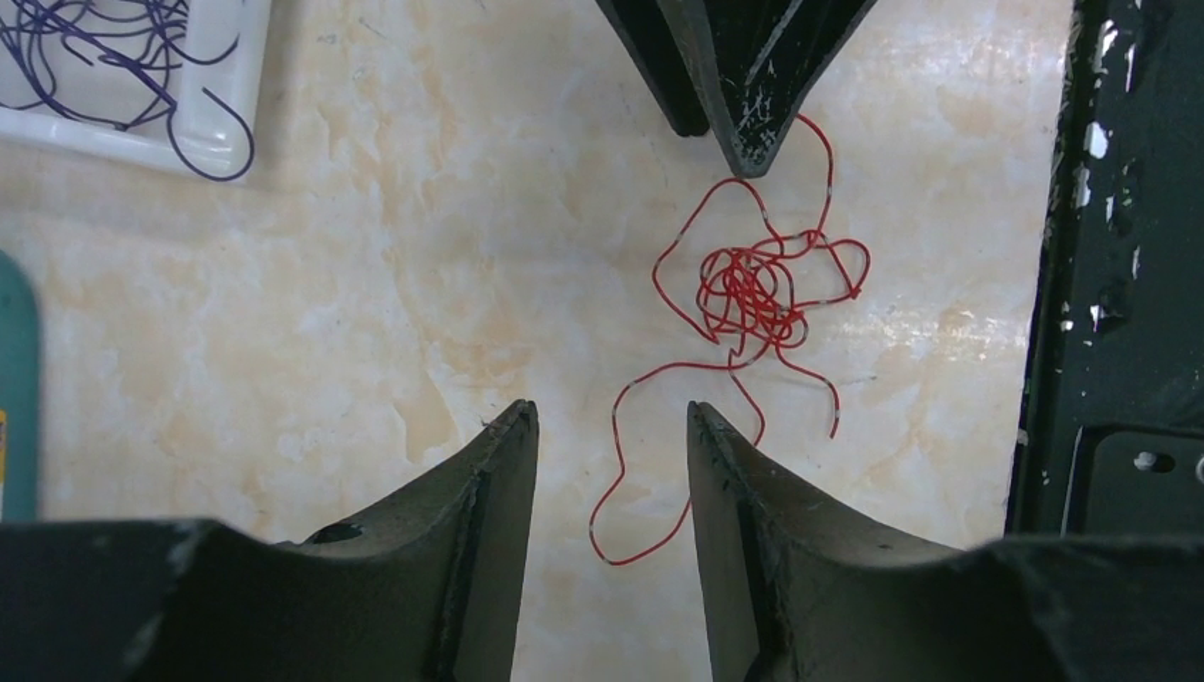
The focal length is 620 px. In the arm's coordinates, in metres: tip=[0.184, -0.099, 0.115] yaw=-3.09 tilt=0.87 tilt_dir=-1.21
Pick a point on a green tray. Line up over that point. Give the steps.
Green tray: at (19, 304)
Spot straight below the gripper: (702, 376)
Error right in the image ~ -0.379 m
Error up in the image ~ 0.030 m
Image right, in the arm's axes = (cos(yaw), sin(yaw)) = (cos(-3.09), sin(-3.09)) = (-0.999, -0.052)
Image up, in the arm's axes = (-sin(yaw), cos(yaw)) = (0.052, -0.999)
Move = error right * image right + error up * image up = -0.379 * (-0.999, -0.052) + 0.030 * (0.052, -0.999) = (0.380, -0.010) m
New position = tip + move = (0.184, -0.099) + (0.380, -0.010) = (0.564, -0.109) m
Distance to move = sqrt(0.380**2 + (-0.010)**2) = 0.380 m
Lined up before moving (within 0.02 m)? 0.380 >= 0.02, so no
